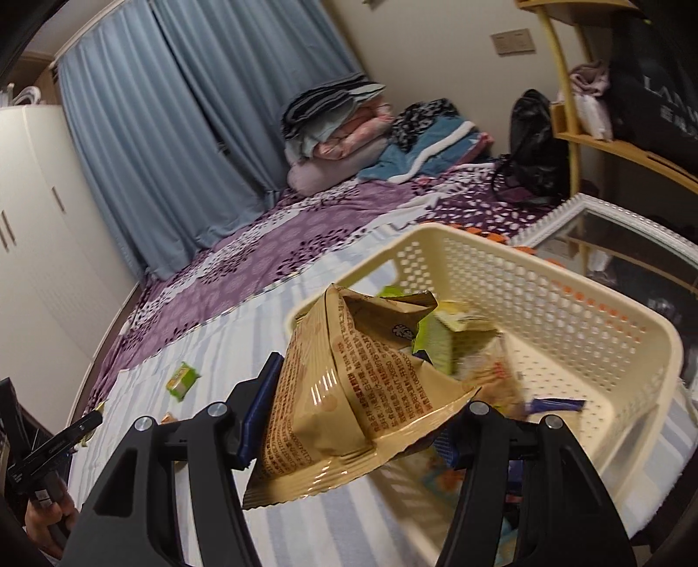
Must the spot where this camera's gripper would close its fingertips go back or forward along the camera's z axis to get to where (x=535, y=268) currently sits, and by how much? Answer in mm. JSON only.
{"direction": "forward", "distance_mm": 48}

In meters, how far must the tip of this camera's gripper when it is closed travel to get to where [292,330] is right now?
0.122

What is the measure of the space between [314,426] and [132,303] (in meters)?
1.683

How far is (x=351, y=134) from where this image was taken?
1168 mm

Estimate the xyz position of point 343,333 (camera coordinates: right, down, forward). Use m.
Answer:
(-0.001, 0.015, 0.085)

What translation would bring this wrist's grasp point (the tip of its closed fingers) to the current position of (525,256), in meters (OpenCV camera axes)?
(0.143, -0.062, 0.055)

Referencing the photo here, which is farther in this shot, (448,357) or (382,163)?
(382,163)

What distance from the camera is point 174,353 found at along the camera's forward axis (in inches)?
26.92

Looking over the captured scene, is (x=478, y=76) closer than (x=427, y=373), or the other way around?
(x=427, y=373)

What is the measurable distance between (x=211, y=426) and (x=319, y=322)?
5.3cm

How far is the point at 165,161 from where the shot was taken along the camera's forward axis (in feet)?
3.802

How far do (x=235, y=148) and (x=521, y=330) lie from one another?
1.531 meters

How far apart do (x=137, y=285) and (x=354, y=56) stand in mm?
1968

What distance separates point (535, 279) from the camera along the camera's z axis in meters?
0.181

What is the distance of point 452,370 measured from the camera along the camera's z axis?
0.217m

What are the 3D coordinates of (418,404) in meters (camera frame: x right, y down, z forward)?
(0.021, 0.035, 0.073)

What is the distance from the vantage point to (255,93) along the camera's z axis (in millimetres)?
1247

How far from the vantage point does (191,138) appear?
1.154 m

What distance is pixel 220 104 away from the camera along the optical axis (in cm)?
109.7

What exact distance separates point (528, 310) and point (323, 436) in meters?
0.217

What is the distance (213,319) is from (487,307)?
2.476 feet

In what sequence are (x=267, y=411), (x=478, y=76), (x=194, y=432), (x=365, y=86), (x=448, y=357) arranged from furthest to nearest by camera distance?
(x=365, y=86), (x=478, y=76), (x=448, y=357), (x=267, y=411), (x=194, y=432)

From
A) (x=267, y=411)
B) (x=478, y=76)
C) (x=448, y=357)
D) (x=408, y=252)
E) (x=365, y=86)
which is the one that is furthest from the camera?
(x=365, y=86)

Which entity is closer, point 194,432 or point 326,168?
point 194,432

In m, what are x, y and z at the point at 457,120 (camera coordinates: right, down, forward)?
(0.483, -0.740, 0.952)

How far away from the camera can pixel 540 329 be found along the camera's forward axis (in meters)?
0.199

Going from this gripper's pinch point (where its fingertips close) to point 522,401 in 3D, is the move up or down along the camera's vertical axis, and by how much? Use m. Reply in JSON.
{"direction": "down", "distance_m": 0.054}
